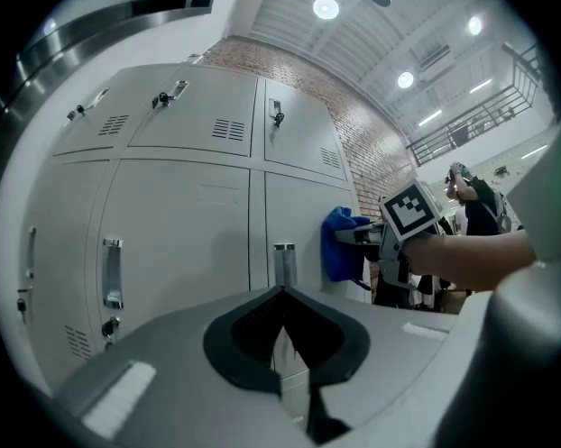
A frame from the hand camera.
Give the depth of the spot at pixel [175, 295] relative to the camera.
15.8 cm
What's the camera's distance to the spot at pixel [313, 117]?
41.3 cm
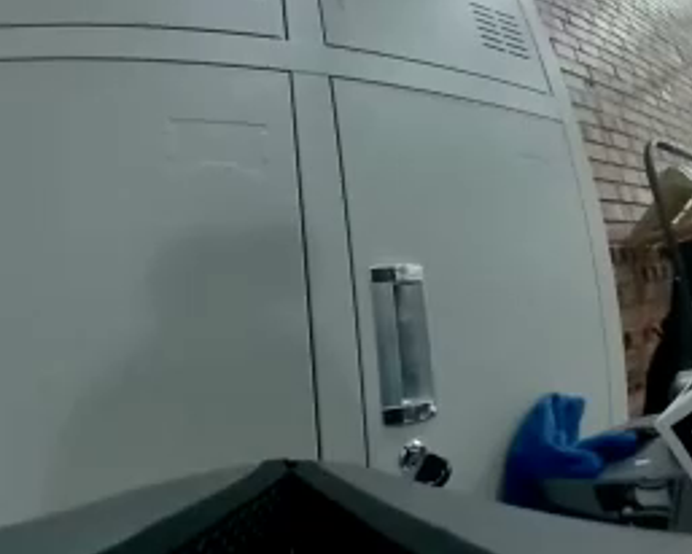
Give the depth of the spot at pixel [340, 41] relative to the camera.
30.1 cm
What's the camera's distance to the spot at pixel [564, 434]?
27.7 cm
